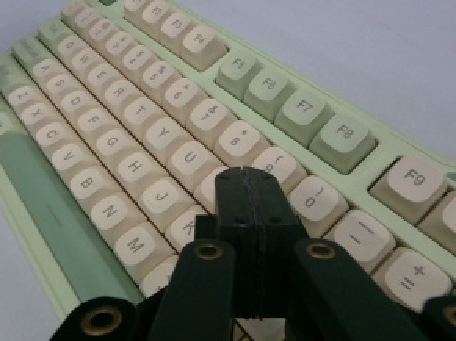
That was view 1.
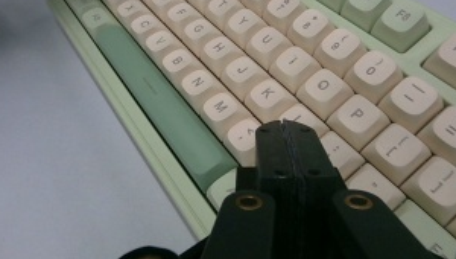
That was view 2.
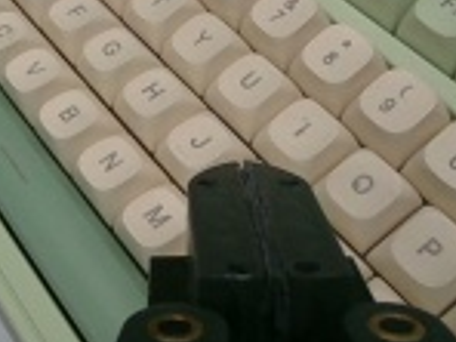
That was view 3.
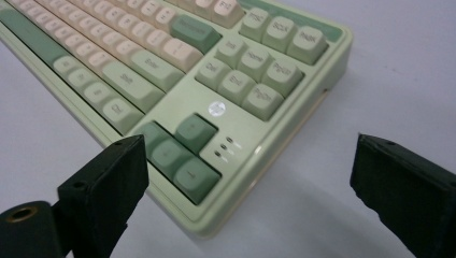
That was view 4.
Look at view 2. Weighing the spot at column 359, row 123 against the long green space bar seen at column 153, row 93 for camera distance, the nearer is the spot at column 359, row 123.
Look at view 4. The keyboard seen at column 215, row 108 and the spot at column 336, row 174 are 8.0 centimeters apart.
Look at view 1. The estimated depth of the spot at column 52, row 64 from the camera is 18.6 centimeters.
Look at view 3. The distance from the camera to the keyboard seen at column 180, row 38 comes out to 17.1 centimeters.
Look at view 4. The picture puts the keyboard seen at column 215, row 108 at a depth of 13.8 centimeters.
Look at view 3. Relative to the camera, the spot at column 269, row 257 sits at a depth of 7.7 centimeters.
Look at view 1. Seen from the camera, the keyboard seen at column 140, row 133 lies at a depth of 15.3 centimeters.
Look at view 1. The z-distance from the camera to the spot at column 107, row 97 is 16.5 centimeters.
